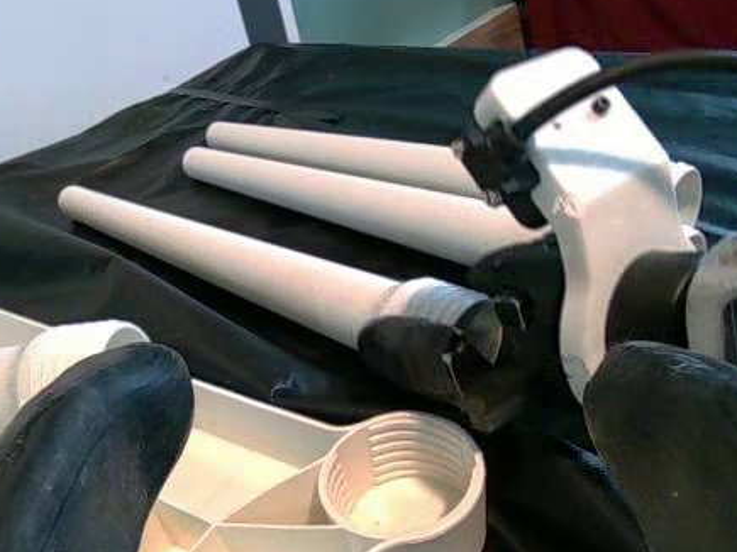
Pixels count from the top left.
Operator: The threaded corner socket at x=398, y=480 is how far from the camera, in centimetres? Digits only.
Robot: 22.3
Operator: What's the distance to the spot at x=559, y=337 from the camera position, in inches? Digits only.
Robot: 7.9
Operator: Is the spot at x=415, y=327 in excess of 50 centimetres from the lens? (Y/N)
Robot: N
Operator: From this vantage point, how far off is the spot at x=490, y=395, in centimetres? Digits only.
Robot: 21.0
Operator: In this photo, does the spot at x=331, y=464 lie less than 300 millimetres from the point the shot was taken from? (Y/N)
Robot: Y
